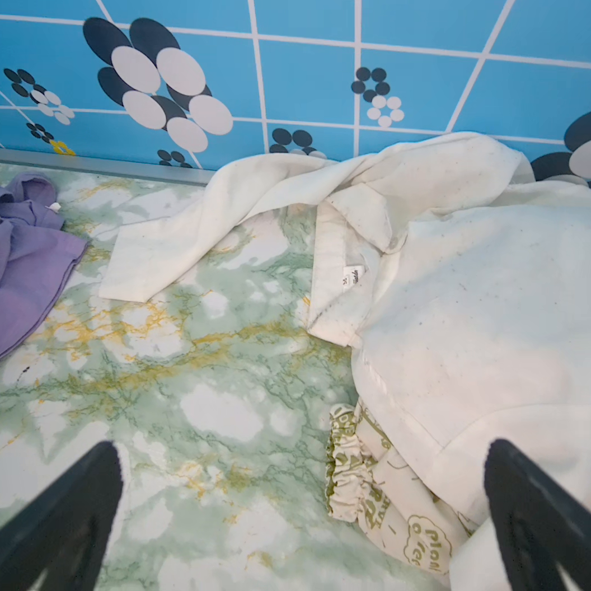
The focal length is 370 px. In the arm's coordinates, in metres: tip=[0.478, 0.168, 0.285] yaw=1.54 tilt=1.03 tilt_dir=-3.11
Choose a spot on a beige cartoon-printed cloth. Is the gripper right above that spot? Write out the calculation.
Beige cartoon-printed cloth: pixel (384, 501)
Spot straight below the gripper: (328, 484)
Gap right in the picture ≈ 0.042 m
Gap up in the picture ≈ -0.011 m
Picture right, in the arm's axes = (cos(yaw), sin(yaw)) = (cos(1.54), sin(1.54)) = (0.031, 1.000)
Picture up, in the arm's axes = (-sin(yaw), cos(yaw)) = (-1.000, 0.031)
Move = gap right × picture right + gap up × picture up = 0.042 × (0.031, 1.000) + (-0.011) × (-1.000, 0.031) = (0.012, 0.042) m
Target = tip + move = (0.478, 0.168) + (0.012, 0.042) = (0.490, 0.210) m
Length of the move = √(0.012² + 0.042²) = 0.044 m
Lined up (within 0.02 m)? 0.044 ≥ 0.02, so no
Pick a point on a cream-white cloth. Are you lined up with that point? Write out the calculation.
Cream-white cloth: pixel (548, 327)
Spot straight below the gripper: (328, 484)
Gap right in the picture ≈ 0.153 m
Gap up in the picture ≈ 0.080 m
Picture right, in the arm's axes = (cos(yaw), sin(yaw)) = (cos(1.54), sin(1.54)) = (0.031, 1.000)
Picture up, in the arm's axes = (-sin(yaw), cos(yaw)) = (-1.000, 0.031)
Move = gap right × picture right + gap up × picture up = 0.153 × (0.031, 1.000) + 0.080 × (-1.000, 0.031) = (-0.075, 0.155) m
Target = tip + move = (0.478, 0.168) + (-0.075, 0.155) = (0.403, 0.323) m
Length of the move = √((-0.075)² + 0.155²) = 0.172 m
Lined up (within 0.02 m)? 0.172 ≥ 0.02, so no
